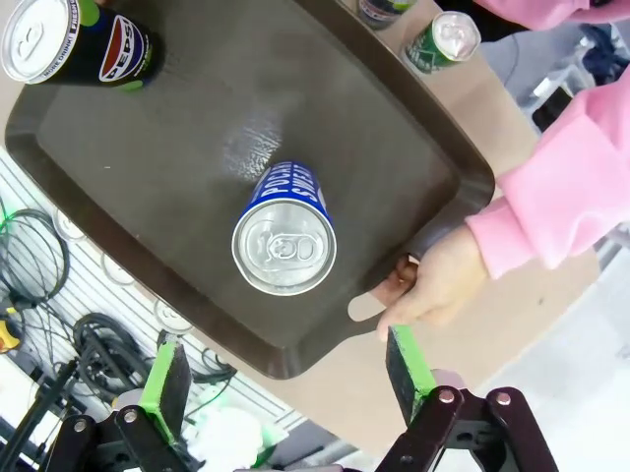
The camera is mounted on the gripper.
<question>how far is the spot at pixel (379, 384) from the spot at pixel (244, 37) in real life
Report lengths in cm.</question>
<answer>~55.7 cm</answer>
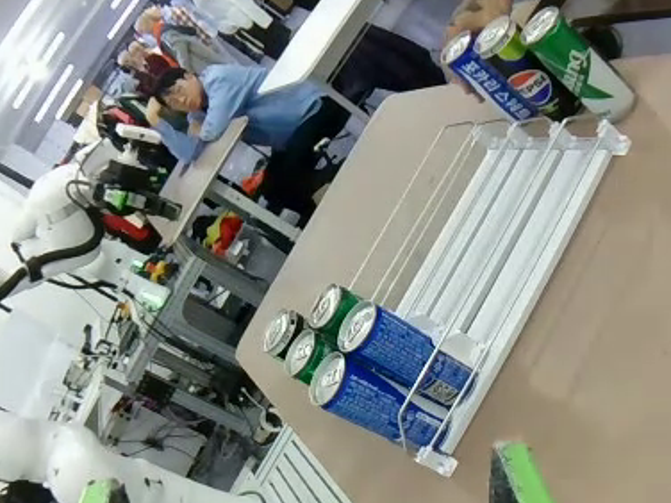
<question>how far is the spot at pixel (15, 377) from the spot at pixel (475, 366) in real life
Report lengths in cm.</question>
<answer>~256.2 cm</answer>
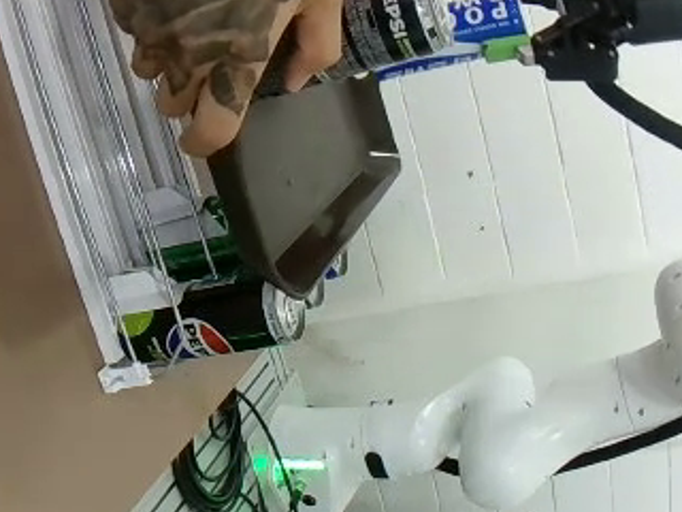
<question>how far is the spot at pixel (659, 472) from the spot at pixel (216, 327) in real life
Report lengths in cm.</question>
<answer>~196.2 cm</answer>
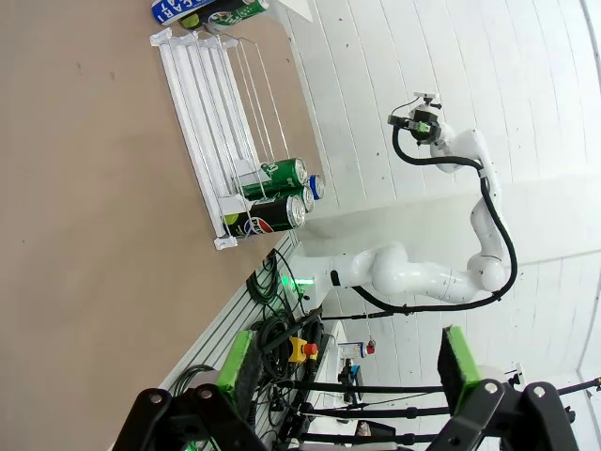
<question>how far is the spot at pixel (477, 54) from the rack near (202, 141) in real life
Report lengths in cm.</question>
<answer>~175.9 cm</answer>
